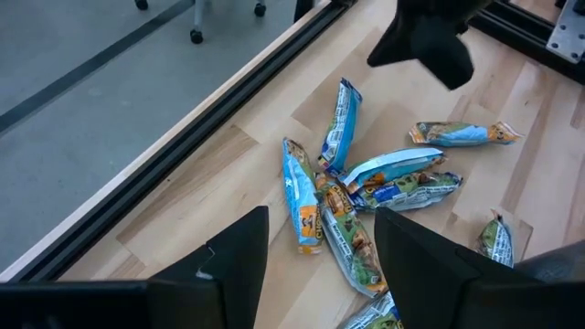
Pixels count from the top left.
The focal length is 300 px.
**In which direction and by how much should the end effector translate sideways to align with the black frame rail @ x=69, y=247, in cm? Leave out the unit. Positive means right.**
-21.6

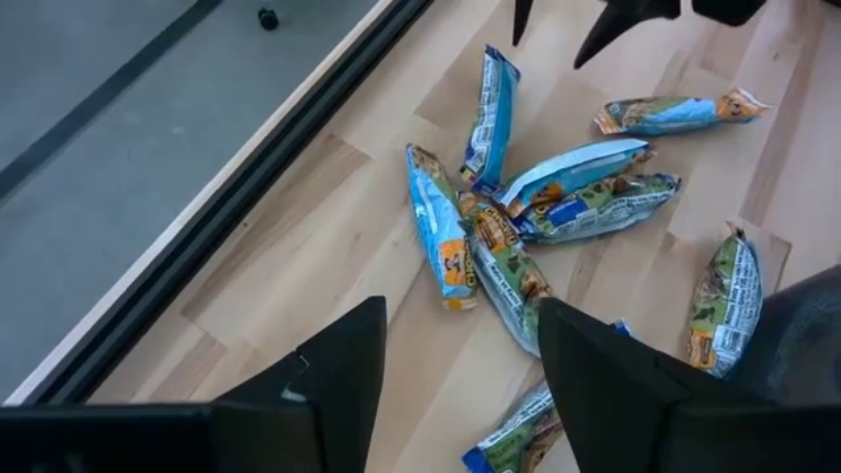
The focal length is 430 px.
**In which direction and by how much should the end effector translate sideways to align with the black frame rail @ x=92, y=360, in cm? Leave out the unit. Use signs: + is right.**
-21.9

